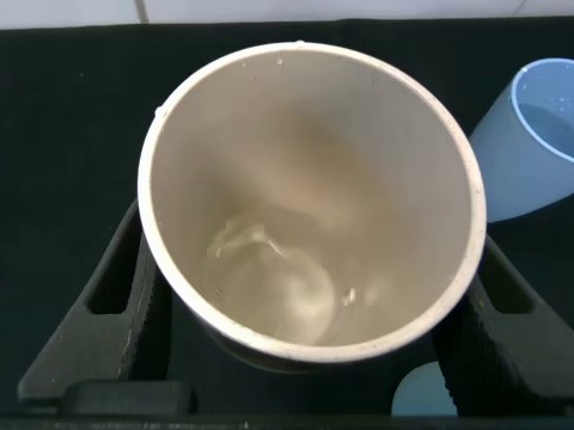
The beige cup @ column 306, row 155 or the surface at column 508, row 206: which one is farther away from the camera?
The surface at column 508, row 206, by depth.
From the camera's point of view, is the surface at column 304, row 357 more than 50 mm away?
yes
Distance of the surface at column 121, row 93 from the lens?
Close to 329 mm.
Compared with the surface at column 267, row 102, is the surface at column 507, row 196 closer to the camera?
no
Would the surface at column 398, row 249 be farther from the viewpoint than the surface at column 99, row 18?
no
